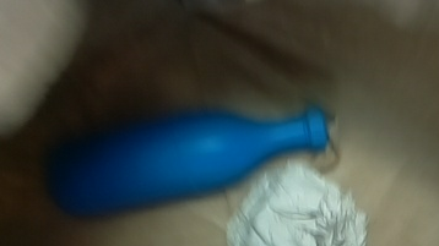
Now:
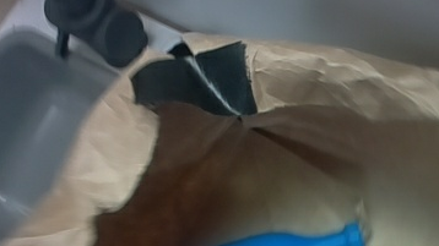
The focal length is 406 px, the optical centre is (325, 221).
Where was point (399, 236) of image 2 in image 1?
[373, 164]
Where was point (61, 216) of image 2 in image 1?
out of view
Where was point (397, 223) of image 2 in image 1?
[373, 148]
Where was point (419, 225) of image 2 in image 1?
[398, 153]
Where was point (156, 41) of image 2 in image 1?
out of view
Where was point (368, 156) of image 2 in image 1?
[348, 62]
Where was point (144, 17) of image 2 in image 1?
out of view
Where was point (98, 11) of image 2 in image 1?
out of view
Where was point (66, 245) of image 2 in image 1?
out of view
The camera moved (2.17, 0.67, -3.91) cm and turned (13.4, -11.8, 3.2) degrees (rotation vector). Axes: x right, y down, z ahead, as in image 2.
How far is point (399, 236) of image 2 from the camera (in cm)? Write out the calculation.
In image 1: (373, 164)
Lens distortion: small
With the camera's turn undone = (373, 164) rotated by (-13.4, 11.8, -3.2) degrees = (460, 254)
Shift in x = 460 - 399 = 61 px
Pixels from centre = 460 - 325 = 135 px
Depth = (focal length · move right - pixels from centre · move ahead) / shift = (406 · 2.17 - 135 · (-3.91)) / 61 = (881.02 - (-527.85)) / 61 = 1408.87 / 61 = 23.1 cm
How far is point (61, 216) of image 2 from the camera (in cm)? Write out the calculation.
In image 1: out of view, so can't triangulate
Estimated depth ≈ 12.5 cm
